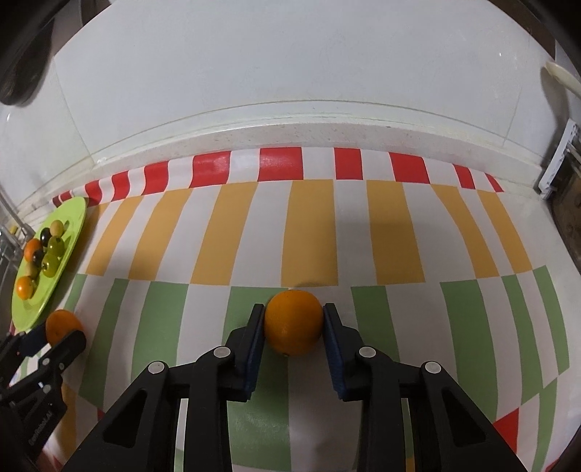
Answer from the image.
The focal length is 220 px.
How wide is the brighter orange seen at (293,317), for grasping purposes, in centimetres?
2.7 cm or so.

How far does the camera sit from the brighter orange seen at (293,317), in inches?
3.7 in from the camera.

